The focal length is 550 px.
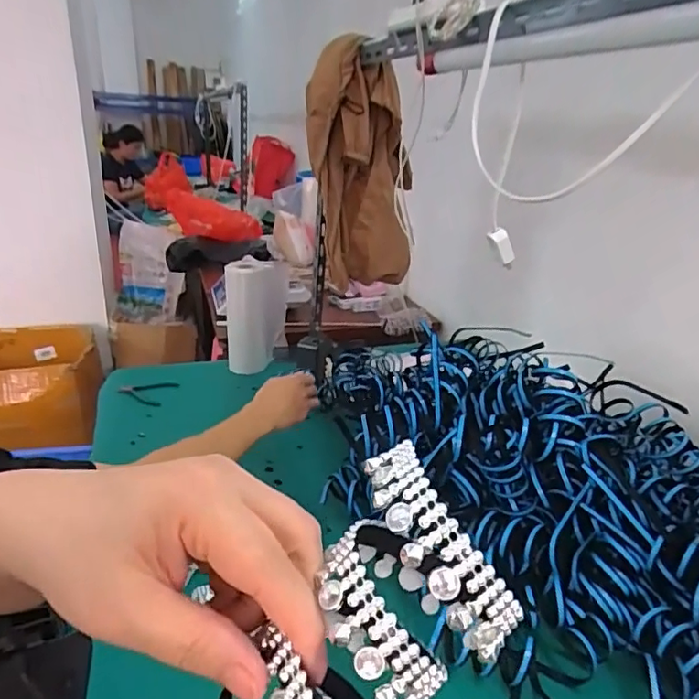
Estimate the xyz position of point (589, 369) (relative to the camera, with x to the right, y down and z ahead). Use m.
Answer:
(0.385, 0.031, 0.883)

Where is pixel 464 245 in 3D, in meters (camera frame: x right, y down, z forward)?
(0.319, -0.288, 1.532)

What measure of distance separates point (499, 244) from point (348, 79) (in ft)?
1.604

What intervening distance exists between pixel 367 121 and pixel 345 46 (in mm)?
134

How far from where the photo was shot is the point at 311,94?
3.483ft

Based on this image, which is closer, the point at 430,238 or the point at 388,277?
the point at 388,277

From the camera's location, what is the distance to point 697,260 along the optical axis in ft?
3.227

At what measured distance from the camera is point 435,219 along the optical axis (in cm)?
152.5

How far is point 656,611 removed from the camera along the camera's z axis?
0.610 m

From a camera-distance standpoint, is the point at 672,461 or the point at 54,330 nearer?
the point at 672,461

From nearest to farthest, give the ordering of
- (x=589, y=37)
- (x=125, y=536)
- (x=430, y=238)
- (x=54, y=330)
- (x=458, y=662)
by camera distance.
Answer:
(x=125, y=536) → (x=589, y=37) → (x=458, y=662) → (x=430, y=238) → (x=54, y=330)

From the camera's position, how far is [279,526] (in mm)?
198

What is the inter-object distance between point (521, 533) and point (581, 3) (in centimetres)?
58.1

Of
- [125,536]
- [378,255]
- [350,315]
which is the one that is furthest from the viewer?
[350,315]

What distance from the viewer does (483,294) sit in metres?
1.644

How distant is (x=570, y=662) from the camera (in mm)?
638

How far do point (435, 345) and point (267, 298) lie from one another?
647 mm

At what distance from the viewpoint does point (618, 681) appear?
0.628m

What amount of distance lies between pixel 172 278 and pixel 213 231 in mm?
362

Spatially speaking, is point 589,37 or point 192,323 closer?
point 589,37

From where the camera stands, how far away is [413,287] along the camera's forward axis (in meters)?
1.843

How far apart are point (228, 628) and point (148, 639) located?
0.025 metres

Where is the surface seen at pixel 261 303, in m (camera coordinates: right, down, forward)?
(-0.211, -0.110, 1.319)
